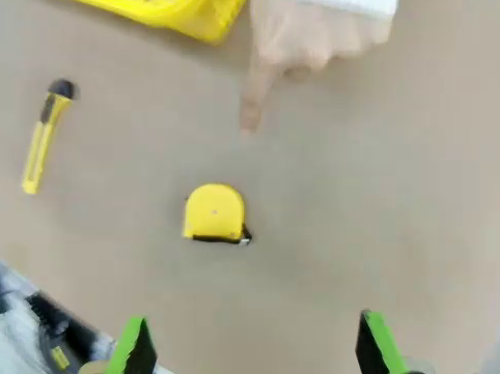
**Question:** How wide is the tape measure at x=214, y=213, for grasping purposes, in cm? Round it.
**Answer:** That'd be about 6 centimeters.

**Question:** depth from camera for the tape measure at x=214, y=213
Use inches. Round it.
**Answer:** It's 15 inches away.

